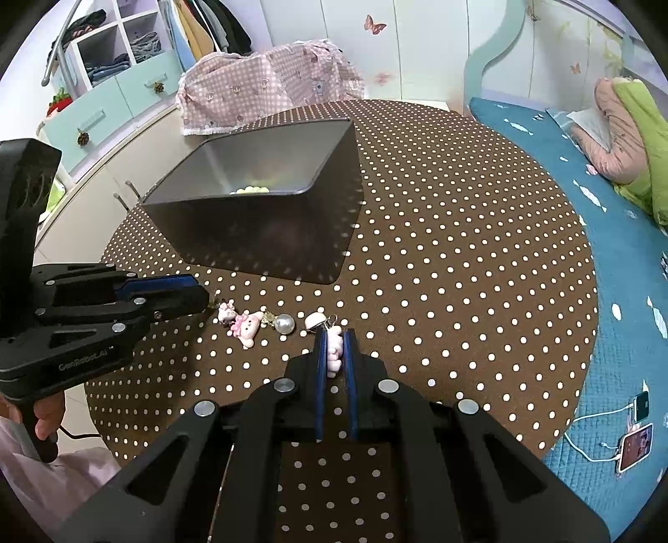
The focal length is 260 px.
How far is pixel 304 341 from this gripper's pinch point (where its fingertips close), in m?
0.02

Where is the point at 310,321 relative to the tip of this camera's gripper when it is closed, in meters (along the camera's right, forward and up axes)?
(-0.013, 0.003, 0.011)

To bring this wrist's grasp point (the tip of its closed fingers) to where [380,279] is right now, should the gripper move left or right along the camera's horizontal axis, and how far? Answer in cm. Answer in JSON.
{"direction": "right", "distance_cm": 2.8}

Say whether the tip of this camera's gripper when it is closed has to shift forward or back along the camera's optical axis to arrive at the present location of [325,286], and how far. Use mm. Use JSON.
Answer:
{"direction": "forward", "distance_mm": 30}

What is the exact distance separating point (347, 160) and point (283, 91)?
32.46 inches

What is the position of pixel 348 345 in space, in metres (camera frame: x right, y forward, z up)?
(0.007, 0.105, -0.031)

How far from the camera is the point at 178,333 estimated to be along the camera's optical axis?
0.16 m

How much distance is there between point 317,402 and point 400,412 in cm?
2.6

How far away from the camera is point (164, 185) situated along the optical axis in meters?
0.17

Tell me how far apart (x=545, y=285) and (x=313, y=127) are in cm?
19.5

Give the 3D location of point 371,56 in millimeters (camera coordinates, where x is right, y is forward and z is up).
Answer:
(218, 1070, 1224)

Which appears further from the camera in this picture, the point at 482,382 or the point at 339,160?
the point at 339,160

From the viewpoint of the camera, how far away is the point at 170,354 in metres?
0.15

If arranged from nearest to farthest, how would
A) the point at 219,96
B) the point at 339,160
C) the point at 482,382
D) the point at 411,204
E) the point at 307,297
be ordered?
1. the point at 482,382
2. the point at 339,160
3. the point at 307,297
4. the point at 411,204
5. the point at 219,96

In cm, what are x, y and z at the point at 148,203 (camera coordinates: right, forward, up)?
(-13.1, 14.3, 4.9)

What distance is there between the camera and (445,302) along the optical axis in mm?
137

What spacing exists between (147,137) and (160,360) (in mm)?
1023

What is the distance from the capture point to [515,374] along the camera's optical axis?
10.2 centimetres

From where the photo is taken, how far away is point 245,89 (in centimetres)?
75.8

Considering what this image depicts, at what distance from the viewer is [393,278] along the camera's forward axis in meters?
0.15

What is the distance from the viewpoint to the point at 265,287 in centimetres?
16.7

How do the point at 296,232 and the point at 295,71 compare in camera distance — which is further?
the point at 295,71

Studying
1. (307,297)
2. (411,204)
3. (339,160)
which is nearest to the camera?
(339,160)

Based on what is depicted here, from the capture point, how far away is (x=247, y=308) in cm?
16.0

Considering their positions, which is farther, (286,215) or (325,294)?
(325,294)

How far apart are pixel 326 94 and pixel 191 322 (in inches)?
49.47

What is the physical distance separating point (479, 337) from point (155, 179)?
112.3 centimetres
